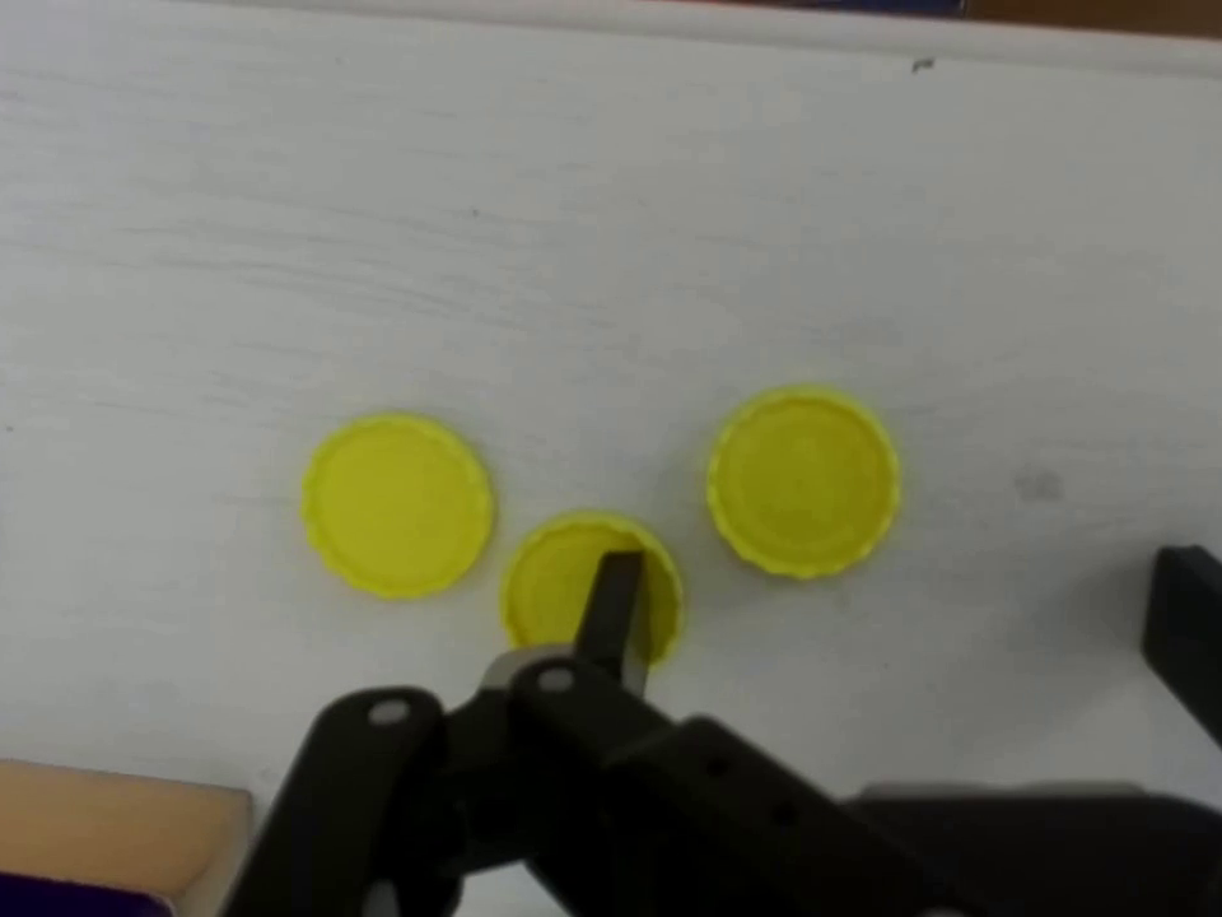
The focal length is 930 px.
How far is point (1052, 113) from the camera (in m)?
0.144
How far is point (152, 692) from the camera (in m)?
0.172
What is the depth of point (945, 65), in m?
0.143
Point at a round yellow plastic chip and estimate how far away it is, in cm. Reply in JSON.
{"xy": [393, 494], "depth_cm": 15.8}
